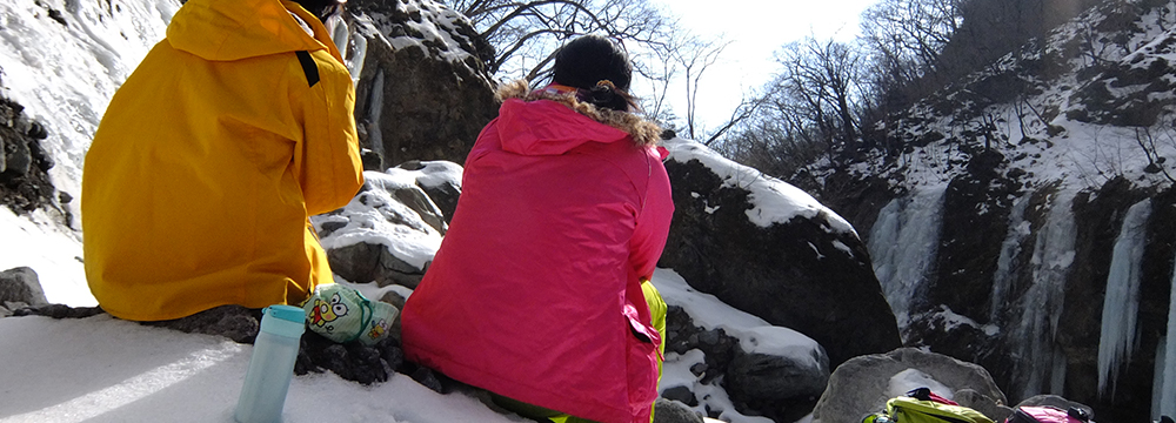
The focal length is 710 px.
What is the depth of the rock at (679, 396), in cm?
753.5
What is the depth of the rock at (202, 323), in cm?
189.1
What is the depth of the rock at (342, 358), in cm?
187.1
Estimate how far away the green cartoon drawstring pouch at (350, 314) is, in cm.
193.1
